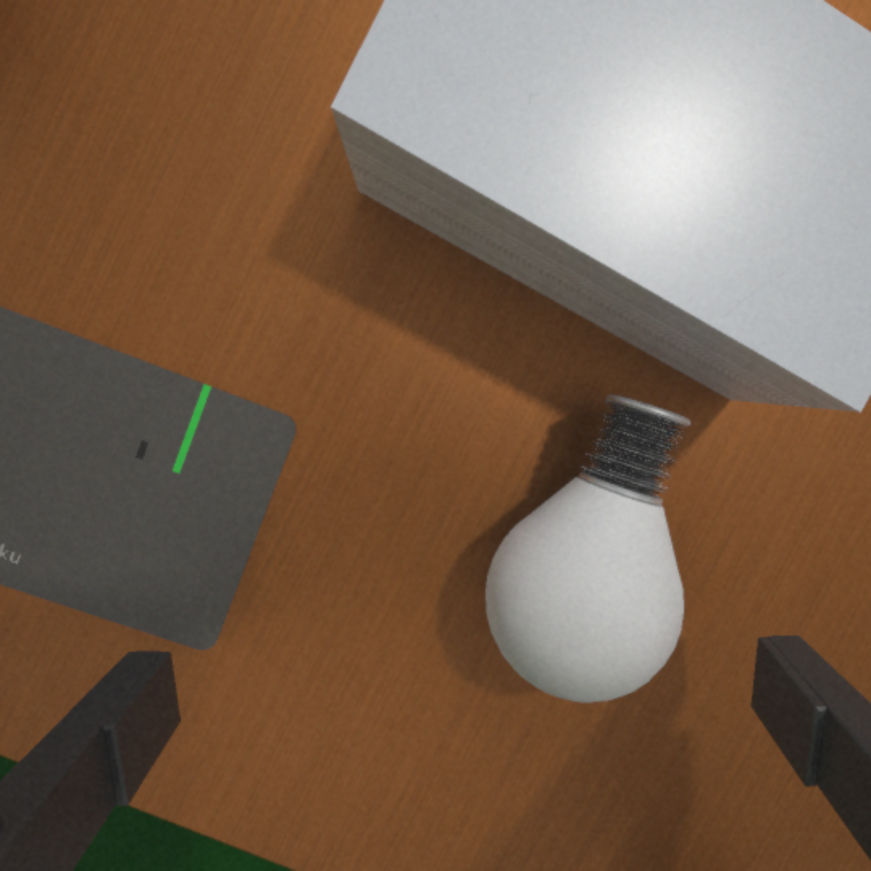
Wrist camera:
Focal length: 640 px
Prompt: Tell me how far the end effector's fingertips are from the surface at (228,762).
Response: 6 centimeters

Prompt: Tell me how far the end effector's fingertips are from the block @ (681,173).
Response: 9 centimeters

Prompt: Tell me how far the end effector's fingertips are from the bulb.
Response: 3 centimeters

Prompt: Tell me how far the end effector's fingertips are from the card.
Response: 9 centimeters

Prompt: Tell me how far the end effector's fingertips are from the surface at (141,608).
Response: 7 centimeters

